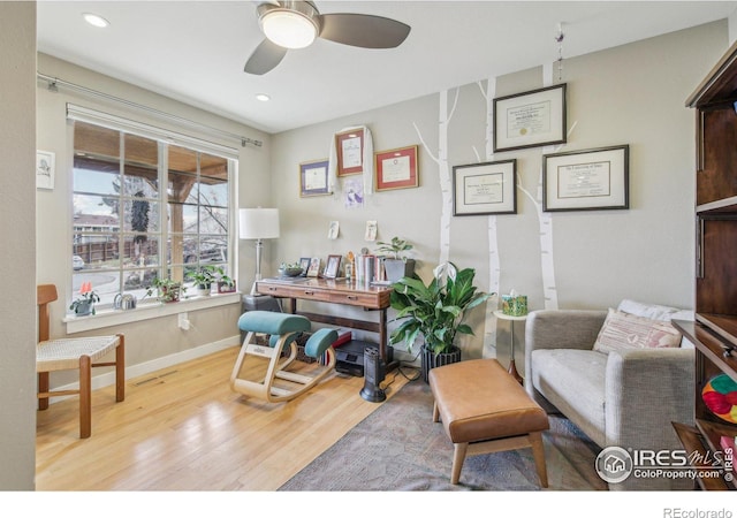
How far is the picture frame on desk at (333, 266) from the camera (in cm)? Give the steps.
Edges: (334, 254), (330, 278)
True size ≈ 25.1 cm
Apparent size = √((334 − 330)² + (278 − 254)²) = 24 px
Focal length ≈ 320 px
Depth = focal length × true size ÷ apparent size = 320 × 25.1 ÷ 24 = 334.7 cm
